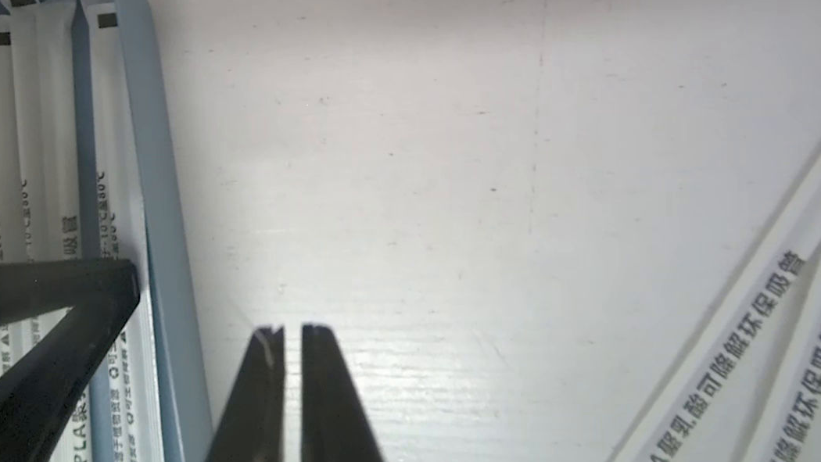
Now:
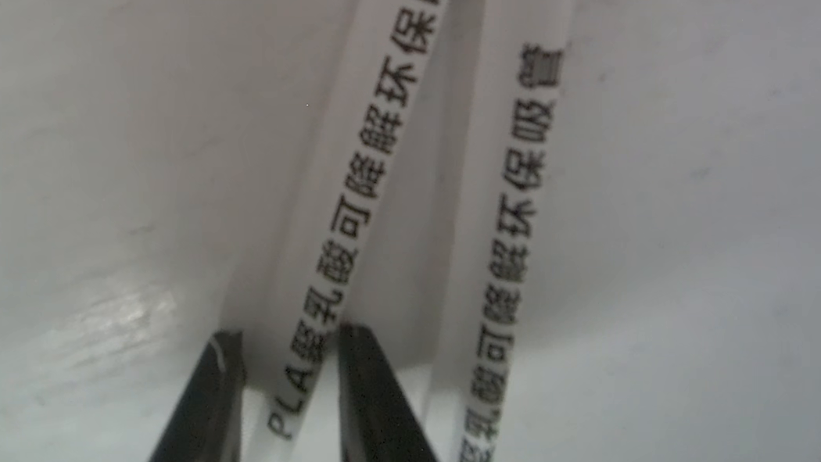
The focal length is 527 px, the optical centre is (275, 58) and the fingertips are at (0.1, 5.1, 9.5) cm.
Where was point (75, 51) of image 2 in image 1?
[584, 247]
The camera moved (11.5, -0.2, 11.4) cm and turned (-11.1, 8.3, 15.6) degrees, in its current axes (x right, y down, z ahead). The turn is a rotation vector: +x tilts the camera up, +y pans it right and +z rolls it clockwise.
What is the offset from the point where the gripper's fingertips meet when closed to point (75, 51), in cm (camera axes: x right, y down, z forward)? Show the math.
Match in image 1: (584, 247)
Lens distortion: small
With the camera's turn undone = (584, 247) rotated by (11.1, -8.3, -15.6) degrees = (503, 60)
Disparity in x = 503 − 75 = 428 px
Pixels from centre = 503 − 275 = 228 px
Depth = (focal length × move right − pixels from centre × move ahead) / disparity = (527 × 11.5 − 228 × 11.4) / 428 = (6060.5 − 2599.2) / 428 = 3461.3 / 428 = 8.1 cm
Right of the camera = (x − centre x) × depth / focal length = (75 − 275) × 8.1 / 527 = -3.1 cm
Down from the camera = (y − centre y) × depth / focal length = (51 − 58) × 8.1 / 527 = -0.1 cm
Offset = (right, down, depth) − fingertips = (-3.1, -0.1, 8.1) − (0.1, 5.1, 9.5) = (-3.2, -5.2, -1.4) cm
Would the fingertips close on that exact spot? no
